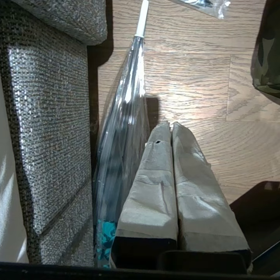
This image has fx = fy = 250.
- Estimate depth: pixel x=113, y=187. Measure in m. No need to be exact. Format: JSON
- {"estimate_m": 0.50}
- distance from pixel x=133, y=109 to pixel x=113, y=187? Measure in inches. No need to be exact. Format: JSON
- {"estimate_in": 6}
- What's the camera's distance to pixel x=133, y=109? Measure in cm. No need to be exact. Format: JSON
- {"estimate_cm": 50}
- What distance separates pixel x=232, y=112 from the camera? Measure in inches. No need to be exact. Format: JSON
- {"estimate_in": 21}
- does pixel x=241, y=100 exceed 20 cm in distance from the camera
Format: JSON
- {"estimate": true}
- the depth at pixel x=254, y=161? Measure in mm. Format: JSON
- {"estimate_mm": 536}
